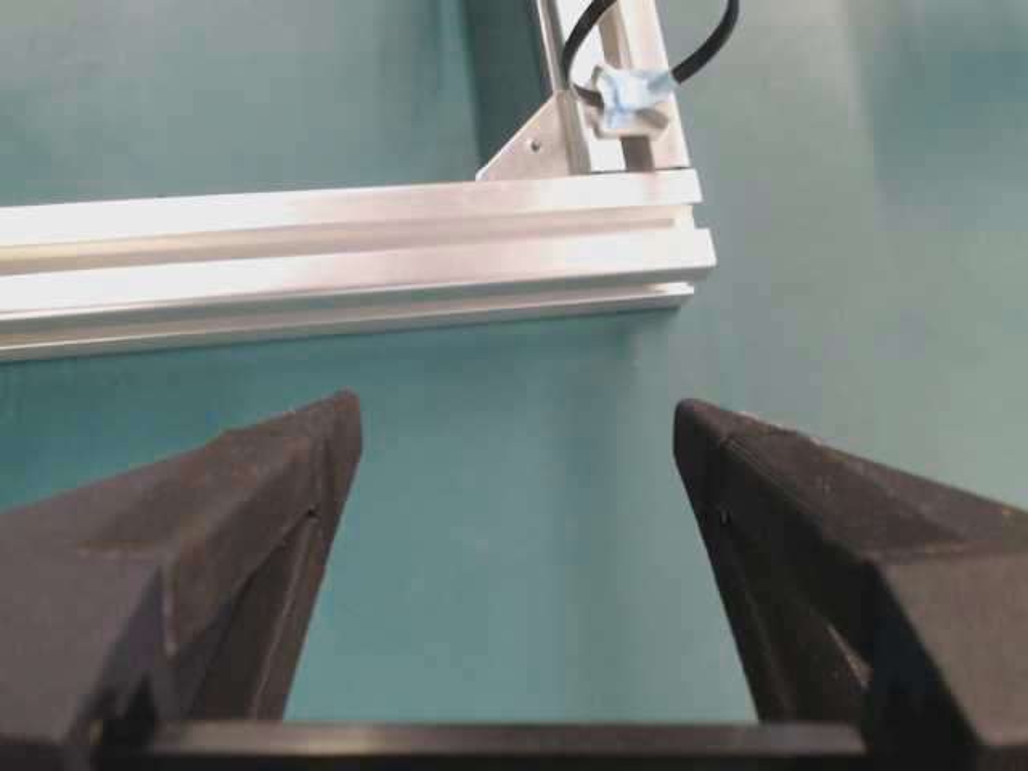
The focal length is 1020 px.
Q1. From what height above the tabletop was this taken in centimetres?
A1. The camera is at 26.7cm.

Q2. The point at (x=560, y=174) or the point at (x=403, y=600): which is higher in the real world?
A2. The point at (x=560, y=174) is higher.

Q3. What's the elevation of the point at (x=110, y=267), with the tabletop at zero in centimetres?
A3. It's 2.0cm up.

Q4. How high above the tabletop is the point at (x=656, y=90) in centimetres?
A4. It's 3.7cm up.

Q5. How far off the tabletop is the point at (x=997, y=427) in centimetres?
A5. It's 0.0cm up.

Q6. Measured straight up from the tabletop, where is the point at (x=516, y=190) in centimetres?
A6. Its height is 2.8cm.

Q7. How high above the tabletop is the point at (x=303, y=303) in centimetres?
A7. It's 2.1cm up.

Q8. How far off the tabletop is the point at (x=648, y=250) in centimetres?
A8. Its height is 2.9cm.

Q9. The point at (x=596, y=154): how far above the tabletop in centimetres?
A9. Its height is 3.0cm.

